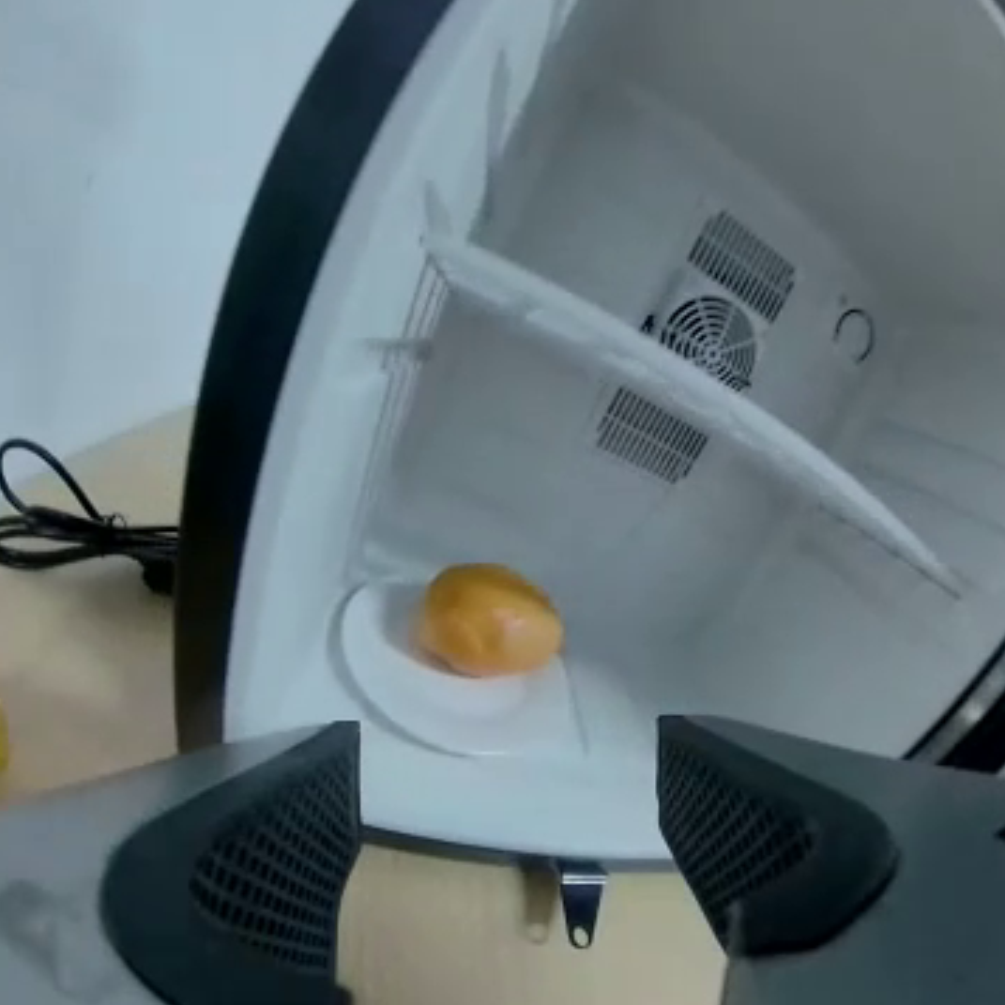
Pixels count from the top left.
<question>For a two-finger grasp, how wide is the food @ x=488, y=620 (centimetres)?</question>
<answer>About 8.5 centimetres</answer>
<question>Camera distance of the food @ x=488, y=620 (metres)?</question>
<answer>About 0.236 metres</answer>
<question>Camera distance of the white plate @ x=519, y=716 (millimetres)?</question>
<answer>About 249 millimetres</answer>
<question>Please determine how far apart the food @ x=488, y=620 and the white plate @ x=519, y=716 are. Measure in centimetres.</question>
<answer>About 6.9 centimetres</answer>
